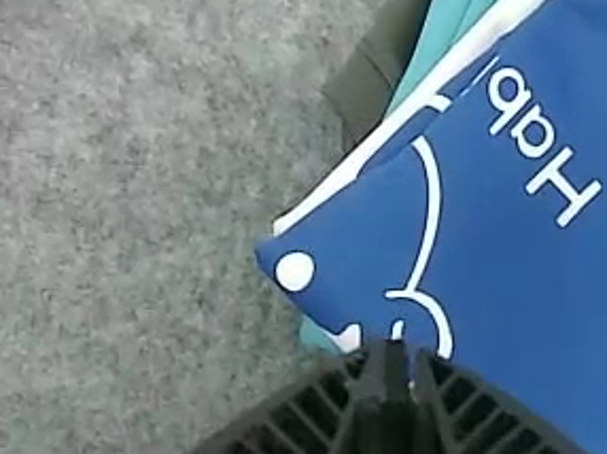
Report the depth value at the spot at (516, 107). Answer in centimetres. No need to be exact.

27

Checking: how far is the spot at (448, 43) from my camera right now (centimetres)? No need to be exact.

30

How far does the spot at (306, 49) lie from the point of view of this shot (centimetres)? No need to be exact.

32

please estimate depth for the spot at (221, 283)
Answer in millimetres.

310

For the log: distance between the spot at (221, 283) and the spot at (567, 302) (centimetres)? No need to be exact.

11

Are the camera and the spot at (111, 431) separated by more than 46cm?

no

